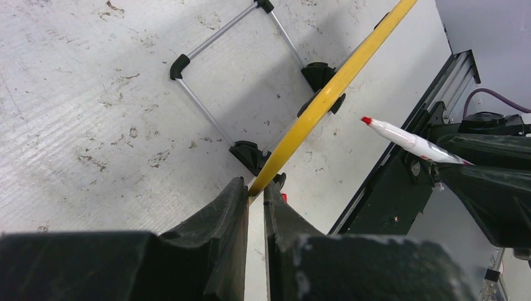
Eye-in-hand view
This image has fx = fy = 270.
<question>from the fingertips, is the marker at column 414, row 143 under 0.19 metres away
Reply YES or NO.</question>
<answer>YES</answer>
